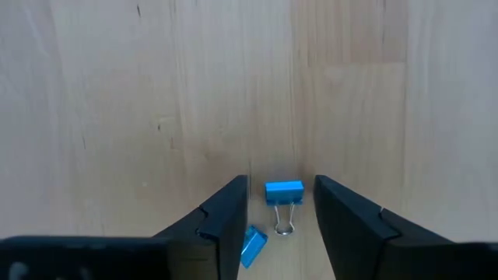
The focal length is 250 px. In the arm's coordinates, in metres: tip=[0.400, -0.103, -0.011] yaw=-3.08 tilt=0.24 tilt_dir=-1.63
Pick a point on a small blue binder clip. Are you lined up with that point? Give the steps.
Small blue binder clip: at (284, 193)
Where the gripper would land: (274, 186)
Error right in the picture ≈ 0.003 m
Error up in the picture ≈ -0.001 m
Picture right, in the arm's axes = (cos(yaw), sin(yaw)) = (cos(-3.08), sin(-3.08)) = (-0.998, -0.062)
Picture up, in the arm's axes = (-sin(yaw), cos(yaw)) = (0.062, -0.998)
Move = error right × picture right + error up × picture up = 0.003 × (-0.998, -0.062) + (-0.001) × (0.062, -0.998) = (-0.003, 0.001) m
Goal = tip + move = (0.400, -0.103) + (-0.003, 0.001) = (0.397, -0.102) m
Distance to move = √((-0.003)² + 0.001²) = 0.003 m
Lined up (within 0.02 m)? 0.003 < 0.02, so yes
